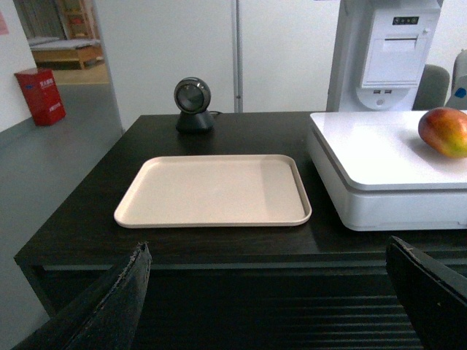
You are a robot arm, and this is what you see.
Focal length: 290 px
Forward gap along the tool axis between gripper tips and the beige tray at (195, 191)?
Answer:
approximately 35.9 cm
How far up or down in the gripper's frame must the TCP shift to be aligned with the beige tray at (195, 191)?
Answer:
20.6 cm down
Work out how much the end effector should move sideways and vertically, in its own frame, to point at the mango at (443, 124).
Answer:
27.4 cm to the right; 6.6 cm down
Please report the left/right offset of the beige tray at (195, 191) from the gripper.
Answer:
8.7 cm to the left
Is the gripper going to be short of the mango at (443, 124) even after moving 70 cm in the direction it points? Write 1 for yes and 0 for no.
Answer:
0
